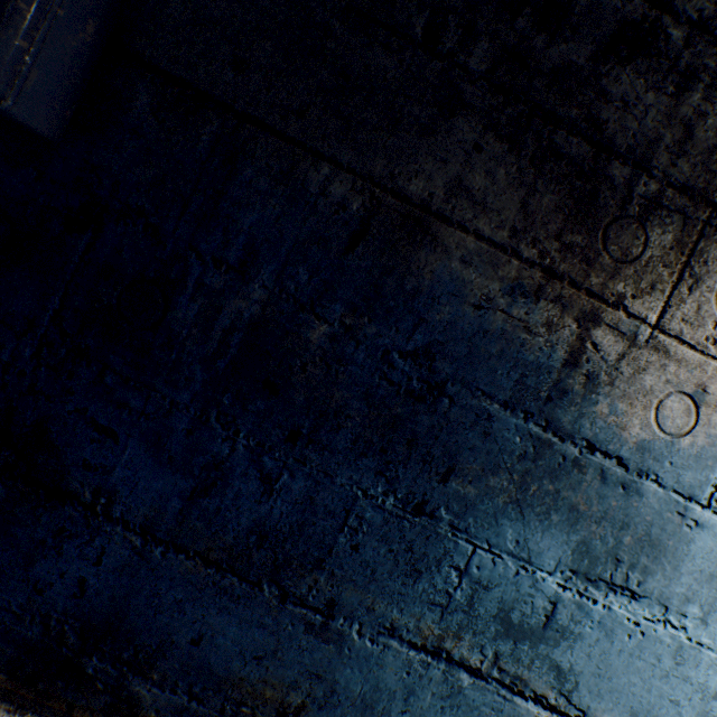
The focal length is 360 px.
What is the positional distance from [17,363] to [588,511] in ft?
4.63

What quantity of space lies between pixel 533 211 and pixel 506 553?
2.76ft

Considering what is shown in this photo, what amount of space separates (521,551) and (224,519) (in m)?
0.73

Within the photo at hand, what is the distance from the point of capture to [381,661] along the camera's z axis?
884 mm

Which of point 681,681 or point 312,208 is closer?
point 312,208

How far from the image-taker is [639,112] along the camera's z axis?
866 millimetres

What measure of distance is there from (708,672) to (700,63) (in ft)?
4.98

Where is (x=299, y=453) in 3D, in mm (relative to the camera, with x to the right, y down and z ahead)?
(-141, 227, 859)

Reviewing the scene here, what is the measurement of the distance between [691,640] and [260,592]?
1102 mm

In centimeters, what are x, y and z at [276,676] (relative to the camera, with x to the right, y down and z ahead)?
(-20, 77, 87)

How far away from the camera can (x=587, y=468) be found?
0.89m

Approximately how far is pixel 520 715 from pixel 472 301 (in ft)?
3.43

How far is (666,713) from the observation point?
0.92m

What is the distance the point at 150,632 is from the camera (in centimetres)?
86

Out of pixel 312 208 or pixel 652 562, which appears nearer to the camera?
pixel 312 208

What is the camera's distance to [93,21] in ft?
2.50

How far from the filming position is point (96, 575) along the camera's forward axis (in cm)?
85

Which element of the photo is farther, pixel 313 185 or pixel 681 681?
pixel 681 681

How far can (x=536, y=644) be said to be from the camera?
900 mm

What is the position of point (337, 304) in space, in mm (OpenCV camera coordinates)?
(-49, -129, 852)

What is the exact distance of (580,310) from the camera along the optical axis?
2.88ft
